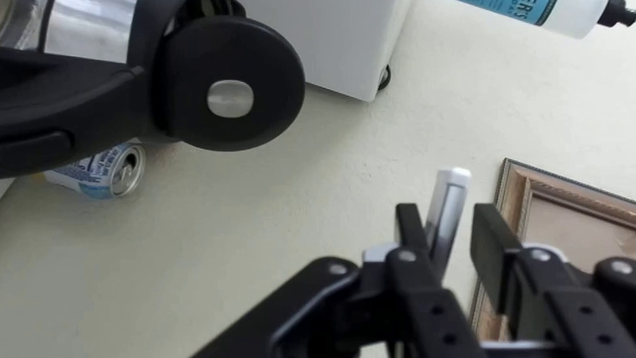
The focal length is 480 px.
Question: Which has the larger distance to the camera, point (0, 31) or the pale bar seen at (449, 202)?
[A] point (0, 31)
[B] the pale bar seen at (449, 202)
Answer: A

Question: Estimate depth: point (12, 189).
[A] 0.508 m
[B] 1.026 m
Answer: A

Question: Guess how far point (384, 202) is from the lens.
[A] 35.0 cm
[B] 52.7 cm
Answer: B

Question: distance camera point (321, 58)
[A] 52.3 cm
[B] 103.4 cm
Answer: A

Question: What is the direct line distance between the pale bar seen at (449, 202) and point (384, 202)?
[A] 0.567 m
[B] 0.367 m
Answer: B

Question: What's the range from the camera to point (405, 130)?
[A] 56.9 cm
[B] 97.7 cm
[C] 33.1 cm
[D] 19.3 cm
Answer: A

